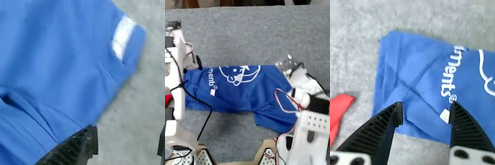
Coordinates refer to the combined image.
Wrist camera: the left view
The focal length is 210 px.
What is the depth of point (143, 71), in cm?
25.2
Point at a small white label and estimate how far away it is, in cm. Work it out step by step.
Location: (122, 37)
Edge pixels: (115, 54), (129, 18)
Size in the image = √((129 − 115)² + (54 − 18)²) = 39 px
Actual size ≈ 4.6 cm
Depth = focal length × actual size / size in the image = 210 × 4.6 / 39 = 24.8 cm
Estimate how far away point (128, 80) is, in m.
0.25
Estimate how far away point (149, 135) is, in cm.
25.7
